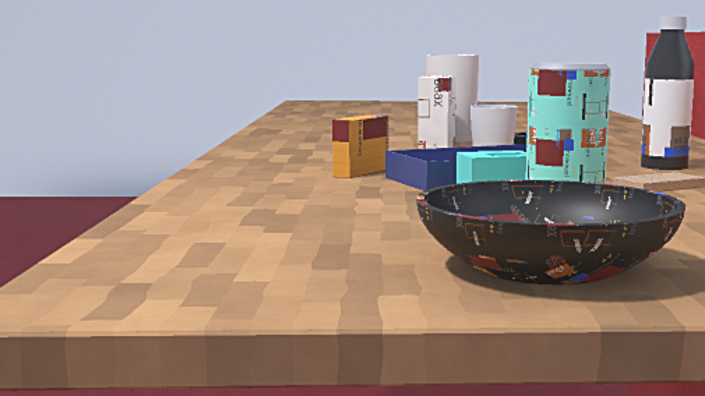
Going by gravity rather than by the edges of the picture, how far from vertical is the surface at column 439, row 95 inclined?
0°
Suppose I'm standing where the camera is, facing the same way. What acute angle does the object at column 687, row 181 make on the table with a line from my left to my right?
25°
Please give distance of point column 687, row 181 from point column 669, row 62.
177 millimeters
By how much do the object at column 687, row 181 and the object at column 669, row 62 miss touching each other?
88 millimeters
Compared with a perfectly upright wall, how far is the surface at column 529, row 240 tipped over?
21°
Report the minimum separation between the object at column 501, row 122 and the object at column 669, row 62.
190 millimeters
